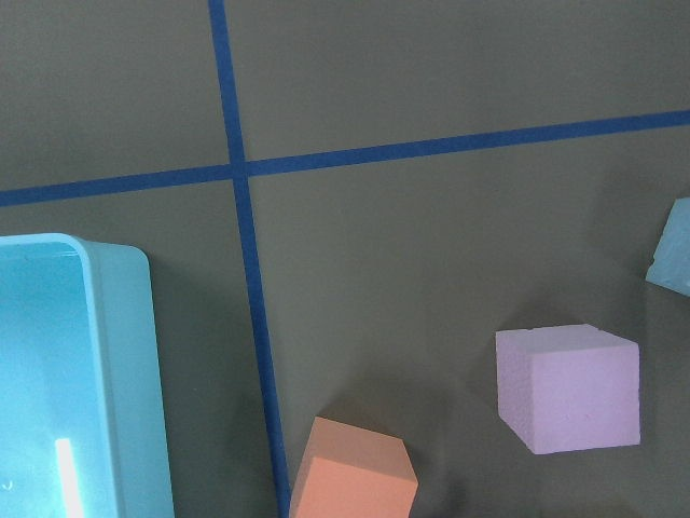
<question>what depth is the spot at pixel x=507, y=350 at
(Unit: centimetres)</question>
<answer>32.3</answer>
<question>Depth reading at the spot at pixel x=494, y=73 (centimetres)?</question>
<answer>33.2</answer>
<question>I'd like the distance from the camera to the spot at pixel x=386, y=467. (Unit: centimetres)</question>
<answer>28.5</answer>
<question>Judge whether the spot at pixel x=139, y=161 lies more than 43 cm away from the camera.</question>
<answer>No</answer>
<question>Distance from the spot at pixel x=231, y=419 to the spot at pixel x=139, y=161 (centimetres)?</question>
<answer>18.3</answer>
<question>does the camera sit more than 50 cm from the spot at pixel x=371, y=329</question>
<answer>No</answer>
